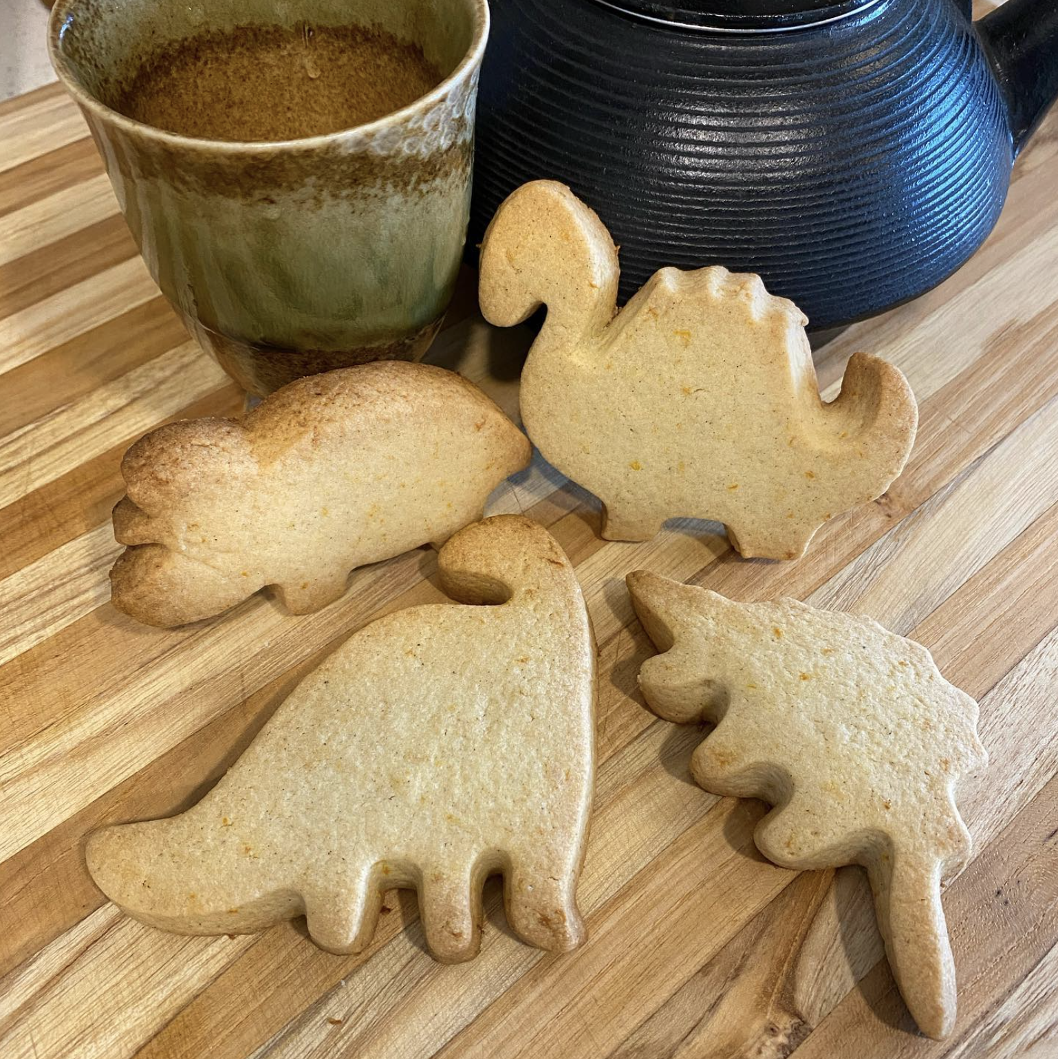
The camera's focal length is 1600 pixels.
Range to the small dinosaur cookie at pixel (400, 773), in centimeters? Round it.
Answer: Approximately 25 cm
